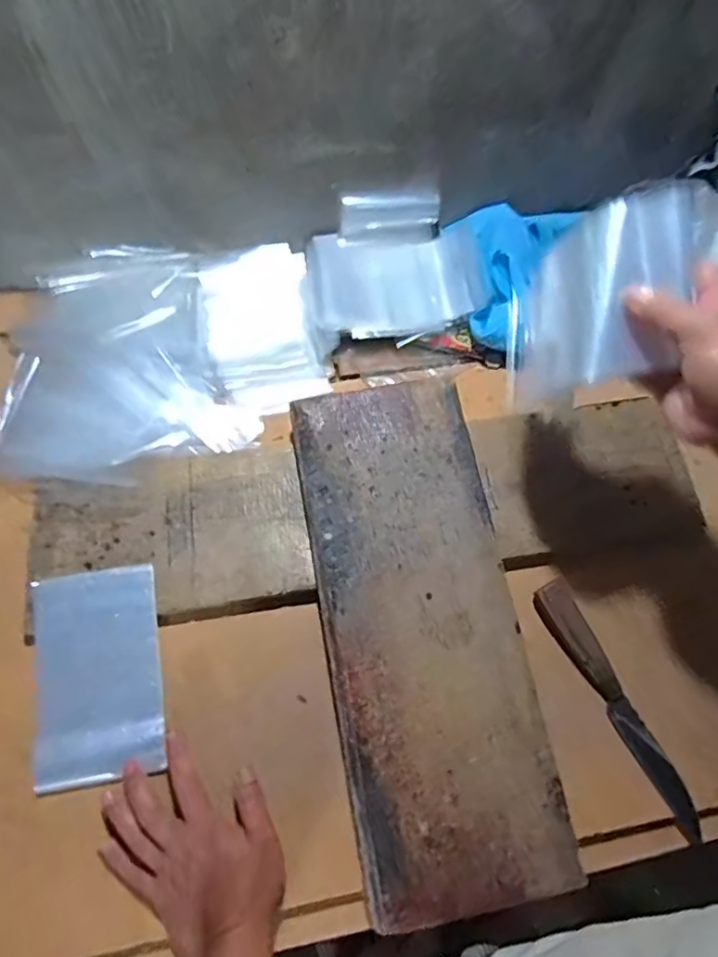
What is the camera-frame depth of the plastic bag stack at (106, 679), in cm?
53.0
